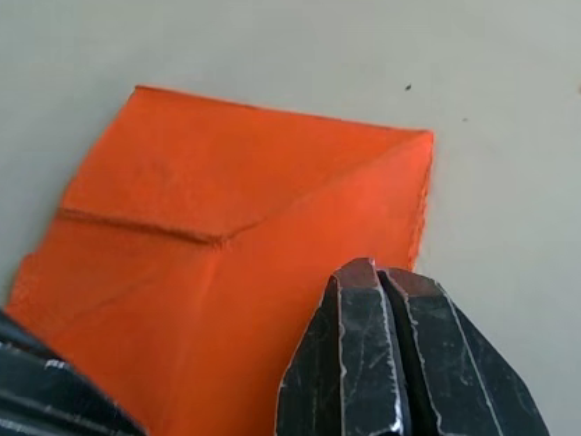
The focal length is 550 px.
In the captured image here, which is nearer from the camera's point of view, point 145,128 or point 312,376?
point 312,376

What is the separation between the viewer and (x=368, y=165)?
0.122 m

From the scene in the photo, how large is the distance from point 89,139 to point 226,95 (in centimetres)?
3.6

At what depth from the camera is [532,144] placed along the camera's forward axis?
129 millimetres

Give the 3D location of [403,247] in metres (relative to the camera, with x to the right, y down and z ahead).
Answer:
(0.023, 0.006, 0.112)

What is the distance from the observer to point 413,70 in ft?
0.477

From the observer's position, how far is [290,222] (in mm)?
116

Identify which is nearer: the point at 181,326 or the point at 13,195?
the point at 181,326

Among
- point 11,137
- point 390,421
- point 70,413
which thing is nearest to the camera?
point 390,421

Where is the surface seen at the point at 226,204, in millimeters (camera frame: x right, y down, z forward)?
(-14, -3, 119)

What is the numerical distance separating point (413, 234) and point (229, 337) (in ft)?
0.142

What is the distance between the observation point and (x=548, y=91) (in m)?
0.138

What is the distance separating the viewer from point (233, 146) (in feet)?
0.422

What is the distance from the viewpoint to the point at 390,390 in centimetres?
6.1

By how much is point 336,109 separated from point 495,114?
4.1cm

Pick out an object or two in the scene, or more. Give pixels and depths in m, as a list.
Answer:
- counter (566,66): 0.143 m

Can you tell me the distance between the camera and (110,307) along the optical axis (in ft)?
0.357
